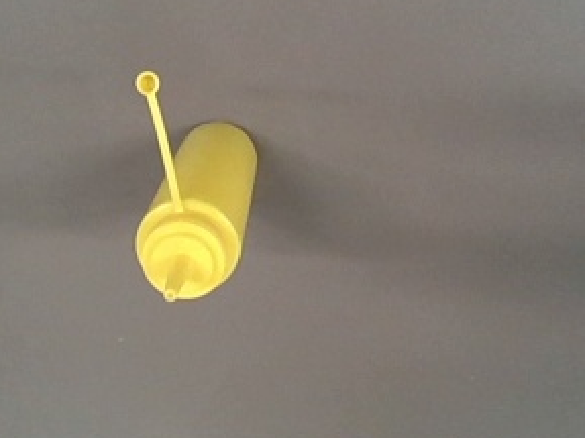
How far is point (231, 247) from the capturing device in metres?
0.361

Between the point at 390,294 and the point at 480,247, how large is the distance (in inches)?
2.55

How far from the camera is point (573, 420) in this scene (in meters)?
0.554

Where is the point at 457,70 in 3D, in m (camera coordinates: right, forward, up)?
(0.097, 0.463, 0.088)

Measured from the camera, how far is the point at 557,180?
48.8 centimetres

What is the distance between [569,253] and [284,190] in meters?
0.187

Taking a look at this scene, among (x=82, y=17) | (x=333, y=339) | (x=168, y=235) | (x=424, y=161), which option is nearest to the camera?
(x=168, y=235)

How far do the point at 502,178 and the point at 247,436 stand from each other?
0.825 ft

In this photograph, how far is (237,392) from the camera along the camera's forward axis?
1.799ft

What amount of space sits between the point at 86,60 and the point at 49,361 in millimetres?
212

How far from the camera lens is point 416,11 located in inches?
17.75

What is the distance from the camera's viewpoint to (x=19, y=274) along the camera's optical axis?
1.695ft

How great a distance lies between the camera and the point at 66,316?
1.733 feet

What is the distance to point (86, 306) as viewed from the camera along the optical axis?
0.525m

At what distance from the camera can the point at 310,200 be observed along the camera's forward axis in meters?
0.494

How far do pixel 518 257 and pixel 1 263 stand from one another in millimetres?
335

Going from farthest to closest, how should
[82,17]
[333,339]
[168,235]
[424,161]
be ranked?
1. [333,339]
2. [424,161]
3. [82,17]
4. [168,235]

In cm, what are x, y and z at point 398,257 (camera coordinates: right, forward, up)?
(6.7, 50.8, -2.4)

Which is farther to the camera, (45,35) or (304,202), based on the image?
(304,202)

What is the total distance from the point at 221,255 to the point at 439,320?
222 millimetres

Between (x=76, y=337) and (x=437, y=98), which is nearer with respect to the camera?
(x=437, y=98)

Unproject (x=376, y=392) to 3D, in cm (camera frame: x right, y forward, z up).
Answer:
(5.7, 54.7, -11.8)
